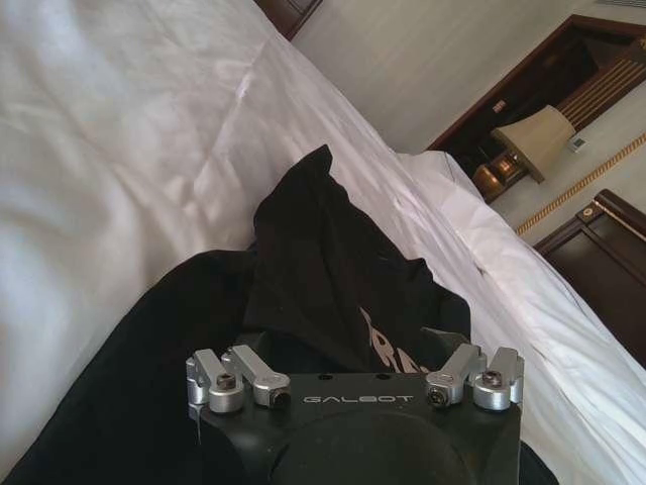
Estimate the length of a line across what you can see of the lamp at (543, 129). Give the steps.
True span ≈ 33.5 cm
Opposite edges: (517, 156), (560, 114)
Span in the image = √((560 − 517)² + (156 − 114)²) = 60 px
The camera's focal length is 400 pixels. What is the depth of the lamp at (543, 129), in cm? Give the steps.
Depth = focal length × true span ÷ span in the image = 400 × 33.5 ÷ 60 = 223.3 cm
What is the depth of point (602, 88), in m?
2.458
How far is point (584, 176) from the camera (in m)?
2.234
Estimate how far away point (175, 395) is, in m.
0.165
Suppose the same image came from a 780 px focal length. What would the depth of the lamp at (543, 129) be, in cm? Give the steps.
Depth = focal length × true span ÷ span in the image = 780 × 33.5 ÷ 60 = 435.5 cm
